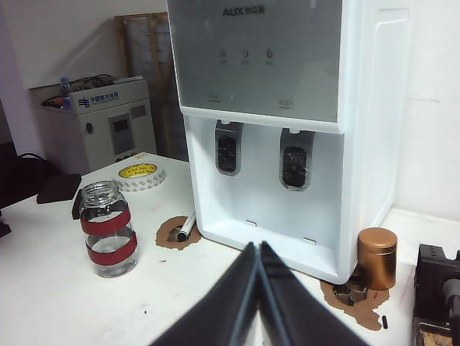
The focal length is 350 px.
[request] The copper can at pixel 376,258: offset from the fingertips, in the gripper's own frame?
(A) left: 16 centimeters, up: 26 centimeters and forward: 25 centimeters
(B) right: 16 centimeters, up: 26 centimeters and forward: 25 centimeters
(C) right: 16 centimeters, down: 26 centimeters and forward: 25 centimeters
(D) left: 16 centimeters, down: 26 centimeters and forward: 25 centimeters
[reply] C
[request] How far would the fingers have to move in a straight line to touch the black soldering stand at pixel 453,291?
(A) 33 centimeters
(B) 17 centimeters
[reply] A
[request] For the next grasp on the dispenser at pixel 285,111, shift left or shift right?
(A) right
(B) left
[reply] A
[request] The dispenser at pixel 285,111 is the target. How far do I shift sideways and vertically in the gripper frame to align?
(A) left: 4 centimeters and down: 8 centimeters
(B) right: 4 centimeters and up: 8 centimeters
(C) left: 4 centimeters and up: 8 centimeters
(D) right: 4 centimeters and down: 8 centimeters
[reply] D
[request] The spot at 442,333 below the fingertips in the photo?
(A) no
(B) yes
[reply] B
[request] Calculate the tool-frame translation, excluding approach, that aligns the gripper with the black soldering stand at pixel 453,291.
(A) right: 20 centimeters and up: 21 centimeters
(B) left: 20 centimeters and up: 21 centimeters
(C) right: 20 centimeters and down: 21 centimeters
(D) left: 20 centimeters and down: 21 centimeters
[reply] C
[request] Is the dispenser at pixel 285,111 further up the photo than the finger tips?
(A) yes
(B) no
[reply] A
